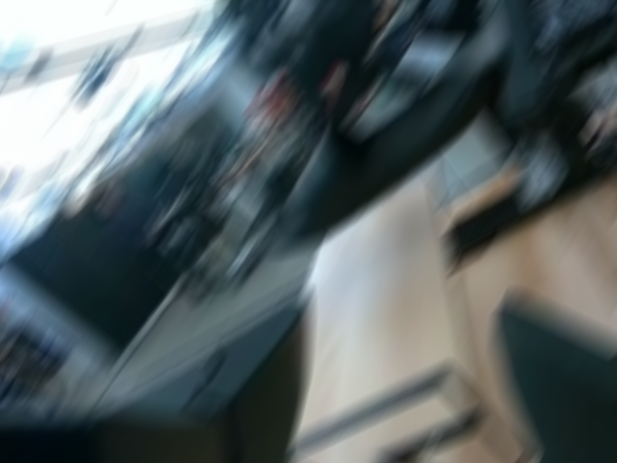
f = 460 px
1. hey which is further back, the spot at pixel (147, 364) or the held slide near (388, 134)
spot at pixel (147, 364)
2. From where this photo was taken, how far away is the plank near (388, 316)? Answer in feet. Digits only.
1.3
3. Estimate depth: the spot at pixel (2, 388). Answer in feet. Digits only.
8.4
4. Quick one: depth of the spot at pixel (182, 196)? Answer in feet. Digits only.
15.1
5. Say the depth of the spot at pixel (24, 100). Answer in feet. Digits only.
15.4
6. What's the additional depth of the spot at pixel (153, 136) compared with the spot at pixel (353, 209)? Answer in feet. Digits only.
14.4
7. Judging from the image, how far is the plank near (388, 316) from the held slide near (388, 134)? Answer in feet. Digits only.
0.5
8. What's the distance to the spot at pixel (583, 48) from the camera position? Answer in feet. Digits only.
2.5
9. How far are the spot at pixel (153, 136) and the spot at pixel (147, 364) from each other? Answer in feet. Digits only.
7.4
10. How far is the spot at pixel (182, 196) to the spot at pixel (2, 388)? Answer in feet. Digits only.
7.8
